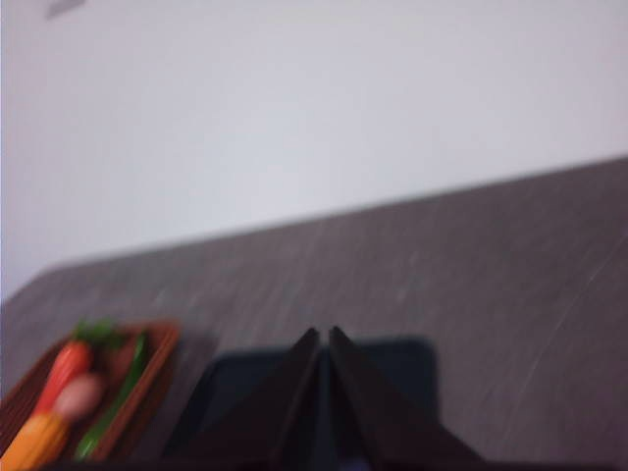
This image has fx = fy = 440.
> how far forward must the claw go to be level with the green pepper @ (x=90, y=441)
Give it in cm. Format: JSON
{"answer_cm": 22.2}
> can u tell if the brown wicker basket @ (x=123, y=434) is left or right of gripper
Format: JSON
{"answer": "left"}
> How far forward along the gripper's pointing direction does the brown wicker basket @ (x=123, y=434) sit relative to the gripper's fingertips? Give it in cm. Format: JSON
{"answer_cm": 22.8}
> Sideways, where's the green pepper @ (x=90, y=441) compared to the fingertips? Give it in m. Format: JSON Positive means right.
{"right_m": -0.222}
